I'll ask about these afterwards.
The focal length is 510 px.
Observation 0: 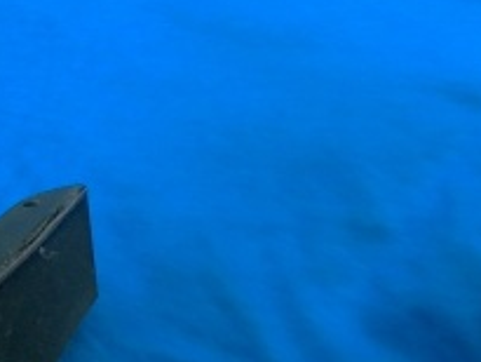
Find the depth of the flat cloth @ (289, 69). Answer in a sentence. The z-distance from the camera to the flat cloth @ (289, 69) is 5.0 in.
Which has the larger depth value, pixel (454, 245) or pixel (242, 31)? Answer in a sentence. Between pixel (454, 245) and pixel (242, 31), the more distant from the lens is pixel (242, 31).
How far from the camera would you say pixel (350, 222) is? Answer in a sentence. In camera coordinates, pixel (350, 222) has a depth of 4.0 in.
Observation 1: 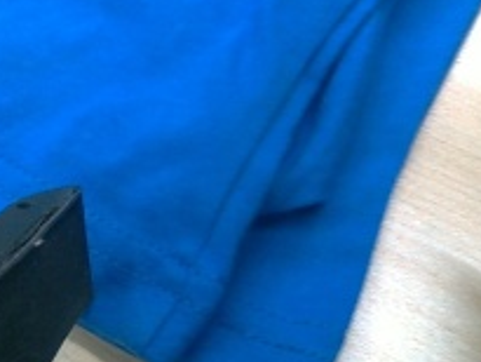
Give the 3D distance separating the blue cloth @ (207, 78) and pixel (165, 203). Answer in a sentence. The 3D distance between the blue cloth @ (207, 78) and pixel (165, 203) comes to 1.4 in.
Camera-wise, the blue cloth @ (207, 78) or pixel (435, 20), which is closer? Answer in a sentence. Of the blue cloth @ (207, 78) and pixel (435, 20), nearest the camera position is the blue cloth @ (207, 78).
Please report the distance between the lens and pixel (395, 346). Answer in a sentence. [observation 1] Pixel (395, 346) has a depth from the camera of 4.1 in.
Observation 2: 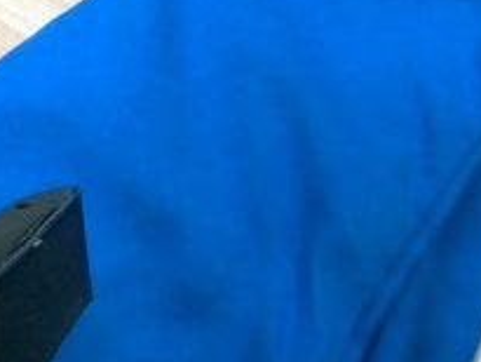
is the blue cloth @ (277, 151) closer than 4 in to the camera No.
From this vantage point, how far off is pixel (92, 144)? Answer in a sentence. The range from the camera to pixel (92, 144) is 5.9 in.
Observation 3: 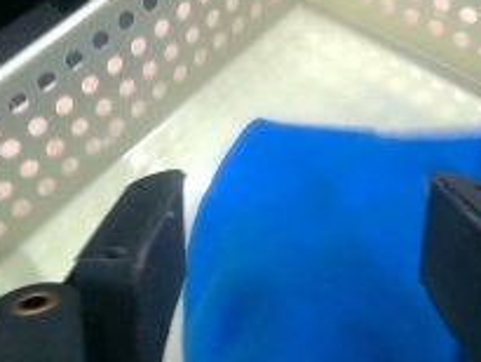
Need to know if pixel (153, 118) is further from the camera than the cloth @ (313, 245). Yes.
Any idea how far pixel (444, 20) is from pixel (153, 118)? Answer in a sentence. distance from pixel (444, 20) to pixel (153, 118) is roughly 6.3 in
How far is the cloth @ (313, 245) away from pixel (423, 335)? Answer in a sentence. Between the cloth @ (313, 245) and pixel (423, 335), the distance is 2.3 in.
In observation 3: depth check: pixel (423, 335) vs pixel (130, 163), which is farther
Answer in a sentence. Of pixel (423, 335) and pixel (130, 163), the more remote from the camera is pixel (130, 163).
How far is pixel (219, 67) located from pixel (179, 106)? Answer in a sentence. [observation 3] The Euclidean distance from pixel (219, 67) to pixel (179, 106) measures 1.3 in.
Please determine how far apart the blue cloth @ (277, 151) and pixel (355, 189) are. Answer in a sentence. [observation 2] Measured point to point, the blue cloth @ (277, 151) and pixel (355, 189) are 1.0 in apart.
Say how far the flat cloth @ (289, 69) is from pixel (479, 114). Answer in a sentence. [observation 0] The distance of the flat cloth @ (289, 69) from pixel (479, 114) is about 1.8 in.
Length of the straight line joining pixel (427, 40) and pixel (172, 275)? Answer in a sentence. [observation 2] Measured point to point, pixel (427, 40) and pixel (172, 275) are 4.6 in apart.
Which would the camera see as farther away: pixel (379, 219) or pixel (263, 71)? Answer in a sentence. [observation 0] Seen from the camera, of pixel (379, 219) and pixel (263, 71) the further one is pixel (263, 71).
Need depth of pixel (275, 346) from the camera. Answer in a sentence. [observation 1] Pixel (275, 346) has a depth from the camera of 3.5 in.
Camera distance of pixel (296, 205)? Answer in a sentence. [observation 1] Pixel (296, 205) has a depth from the camera of 4.0 in.
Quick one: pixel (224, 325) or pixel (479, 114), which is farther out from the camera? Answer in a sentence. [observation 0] Of pixel (479, 114) and pixel (224, 325), the one with the larger depth is pixel (479, 114).
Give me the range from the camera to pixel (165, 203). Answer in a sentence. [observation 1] Pixel (165, 203) has a depth from the camera of 3.9 in.
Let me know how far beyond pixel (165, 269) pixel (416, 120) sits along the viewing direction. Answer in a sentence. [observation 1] Depth-wise, pixel (416, 120) exceeds pixel (165, 269) by 1.4 in.
